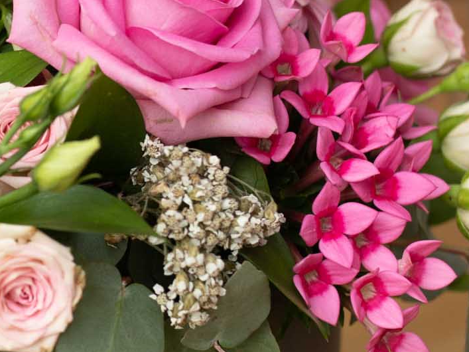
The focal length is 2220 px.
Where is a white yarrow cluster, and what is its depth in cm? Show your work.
Pixel: (197, 226)
Endpoints: (184, 146), (206, 320)
Apparent size = sqrt((206 - 184)^2 + (320 - 146)^2) = 175 px
Physical size ≈ 5.1 cm
Distance from the camera = focal length * physical size / apparent size = 2220 * 5.1 / 175 = 64.7 cm
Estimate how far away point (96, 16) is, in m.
0.640
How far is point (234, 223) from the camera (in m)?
0.652
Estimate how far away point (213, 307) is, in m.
0.651
